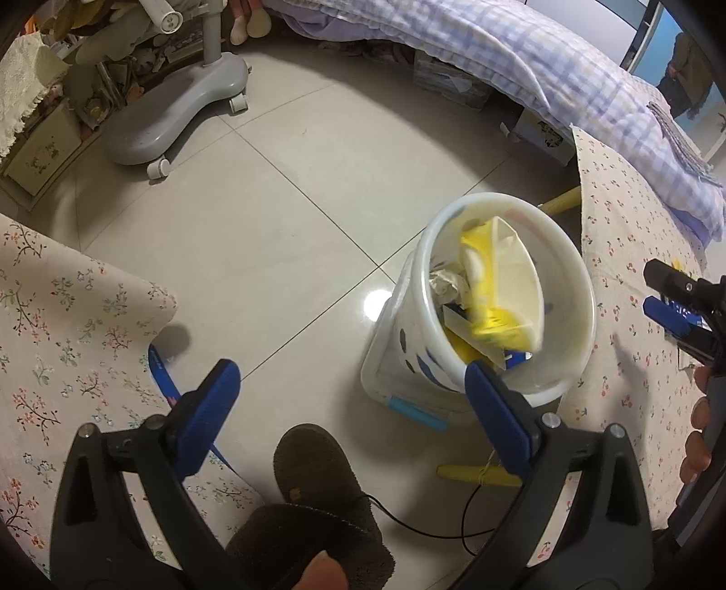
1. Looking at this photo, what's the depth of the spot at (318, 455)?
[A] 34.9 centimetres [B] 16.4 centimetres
[A]
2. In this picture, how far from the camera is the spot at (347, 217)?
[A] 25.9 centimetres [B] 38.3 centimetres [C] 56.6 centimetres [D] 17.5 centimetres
[C]
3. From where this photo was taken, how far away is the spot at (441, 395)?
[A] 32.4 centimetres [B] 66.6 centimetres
[A]
